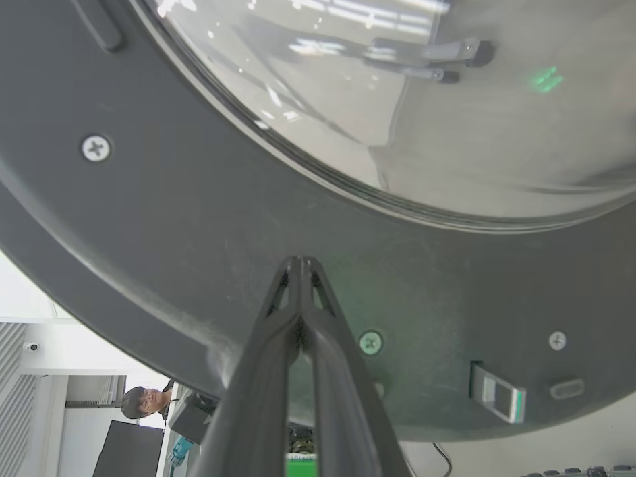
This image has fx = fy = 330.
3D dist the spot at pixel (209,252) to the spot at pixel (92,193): 5.1 cm
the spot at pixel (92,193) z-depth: 12.0 cm
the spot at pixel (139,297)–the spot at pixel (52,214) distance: 4.6 cm
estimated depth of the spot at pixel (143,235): 12.6 cm
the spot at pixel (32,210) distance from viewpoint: 11.4 cm
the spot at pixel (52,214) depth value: 11.6 cm
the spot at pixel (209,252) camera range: 13.3 cm
